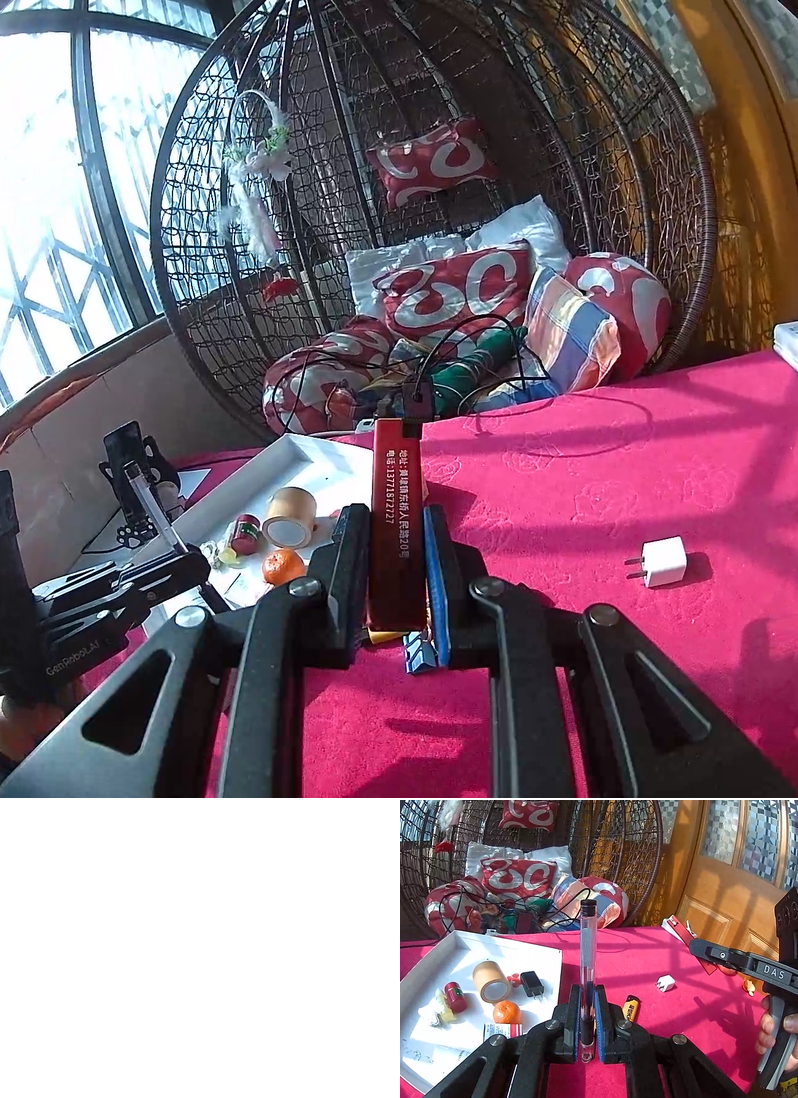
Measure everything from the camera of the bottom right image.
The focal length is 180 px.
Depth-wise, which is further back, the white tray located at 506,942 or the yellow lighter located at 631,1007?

the white tray

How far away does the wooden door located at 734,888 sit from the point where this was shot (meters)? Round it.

0.46 meters

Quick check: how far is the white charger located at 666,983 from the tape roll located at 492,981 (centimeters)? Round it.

33 centimeters

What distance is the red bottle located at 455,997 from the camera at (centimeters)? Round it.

20 centimeters

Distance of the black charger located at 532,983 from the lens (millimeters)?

274 millimeters

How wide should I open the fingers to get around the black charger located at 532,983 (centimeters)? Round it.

3 centimeters

